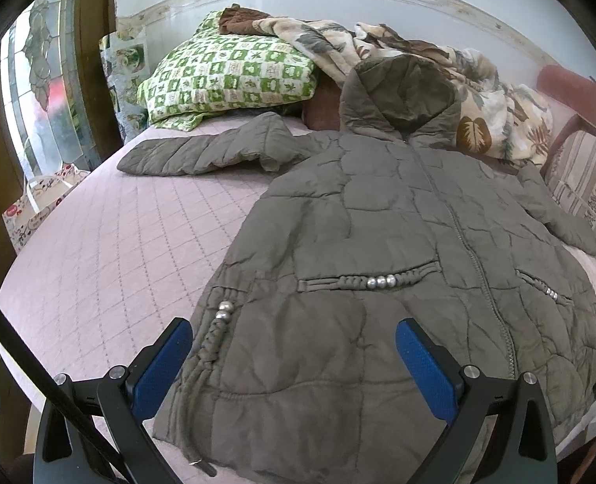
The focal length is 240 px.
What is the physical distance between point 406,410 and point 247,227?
0.668 feet

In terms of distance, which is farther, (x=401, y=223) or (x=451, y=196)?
(x=451, y=196)

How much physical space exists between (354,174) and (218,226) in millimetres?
195

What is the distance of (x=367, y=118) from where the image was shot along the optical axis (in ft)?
1.532

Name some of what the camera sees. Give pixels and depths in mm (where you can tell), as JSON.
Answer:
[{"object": "green-and-cream checked pillow", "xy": [229, 82], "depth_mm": 479}, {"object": "olive-grey quilted jacket", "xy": [394, 239], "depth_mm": 228}, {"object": "cream leaf-print blanket", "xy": [488, 106]}, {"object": "pink diamond-stitched cover", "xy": [112, 231], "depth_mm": 277}]

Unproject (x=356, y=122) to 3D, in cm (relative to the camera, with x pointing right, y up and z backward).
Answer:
(13.0, 26.5, -48.1)

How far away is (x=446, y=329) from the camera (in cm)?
15.1

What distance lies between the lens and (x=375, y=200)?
275 millimetres

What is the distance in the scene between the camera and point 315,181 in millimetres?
292

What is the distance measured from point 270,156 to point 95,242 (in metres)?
0.287

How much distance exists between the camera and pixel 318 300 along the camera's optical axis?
0.179m

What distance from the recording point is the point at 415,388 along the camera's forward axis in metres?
0.121

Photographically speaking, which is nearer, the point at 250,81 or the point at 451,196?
the point at 451,196

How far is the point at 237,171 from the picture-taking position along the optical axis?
1.291 ft

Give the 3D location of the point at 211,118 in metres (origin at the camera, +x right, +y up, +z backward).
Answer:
(-0.243, 0.355, -0.597)

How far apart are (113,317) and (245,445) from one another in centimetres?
18.2

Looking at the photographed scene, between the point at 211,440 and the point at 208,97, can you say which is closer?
the point at 211,440

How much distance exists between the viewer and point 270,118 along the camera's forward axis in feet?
1.238
